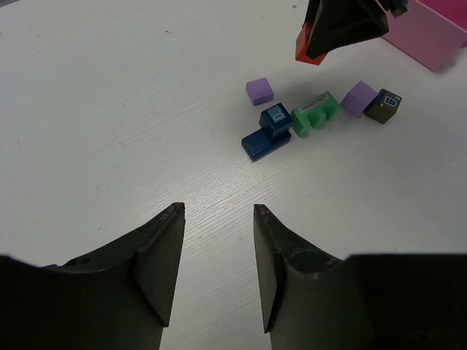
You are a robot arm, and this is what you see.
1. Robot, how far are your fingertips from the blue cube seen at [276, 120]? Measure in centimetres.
22.3 centimetres
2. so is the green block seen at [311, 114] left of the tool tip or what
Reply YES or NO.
NO
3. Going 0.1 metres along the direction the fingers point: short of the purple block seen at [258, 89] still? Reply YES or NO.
YES
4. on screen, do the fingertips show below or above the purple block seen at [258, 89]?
below
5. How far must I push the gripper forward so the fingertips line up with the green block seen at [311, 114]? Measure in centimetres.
21.7 centimetres
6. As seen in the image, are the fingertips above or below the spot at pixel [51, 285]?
above
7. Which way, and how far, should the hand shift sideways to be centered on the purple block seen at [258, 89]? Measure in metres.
0.046 metres right
